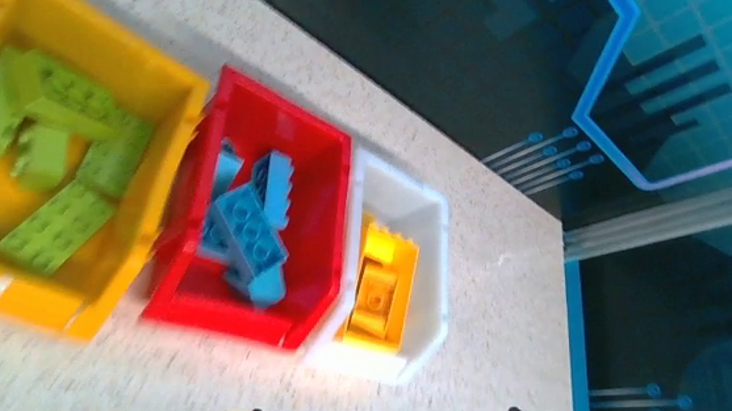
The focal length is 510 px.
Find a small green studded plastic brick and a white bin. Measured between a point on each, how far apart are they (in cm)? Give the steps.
Small green studded plastic brick: pixel (71, 218), depth ~ 31.7 cm
White bin: pixel (404, 205), depth ~ 50.6 cm
Gap across the image ~ 21.8 cm
Depth gap = 50.6 - 31.7 = 18.9 cm
Distance = sqrt(gap across the image**2 + depth gap**2) = sqrt(21.8**2 + 18.9**2) = 28.9 cm
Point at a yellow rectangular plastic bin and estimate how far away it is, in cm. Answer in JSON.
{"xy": [28, 12], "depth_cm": 29.2}
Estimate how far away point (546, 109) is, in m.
0.622
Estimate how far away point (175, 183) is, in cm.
35.7
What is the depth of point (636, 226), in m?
0.816
